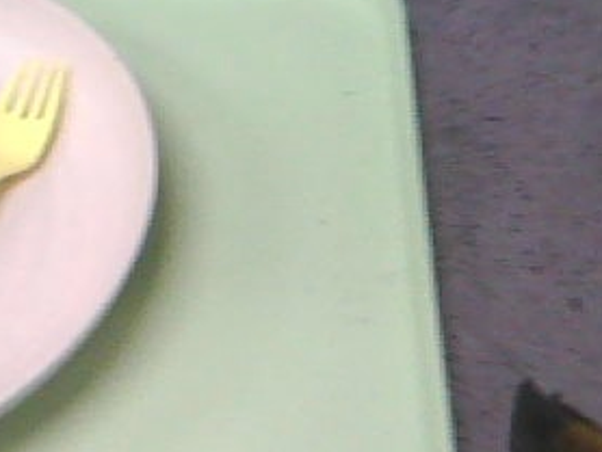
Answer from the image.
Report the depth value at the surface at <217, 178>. 14.5 inches
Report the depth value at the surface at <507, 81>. 16.3 inches
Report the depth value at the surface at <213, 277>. 13.4 inches
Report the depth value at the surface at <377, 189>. 14.5 inches
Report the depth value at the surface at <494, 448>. 12.2 inches
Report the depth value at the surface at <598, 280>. 13.9 inches
